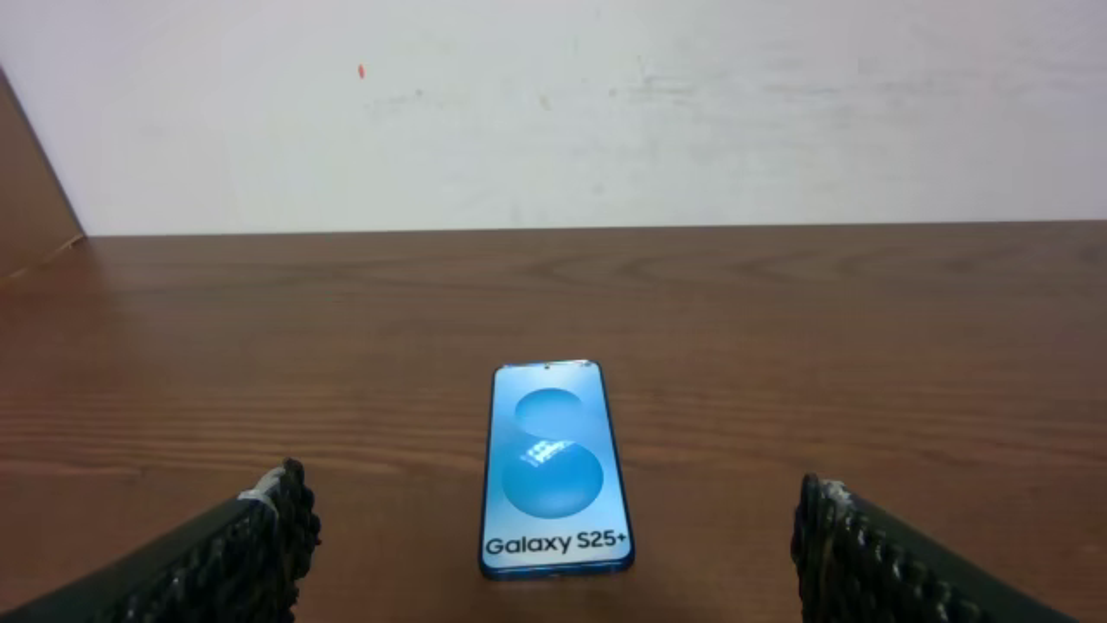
The estimated width of the phone is 7.4 centimetres.
The phone is at a depth of 28.4 centimetres.
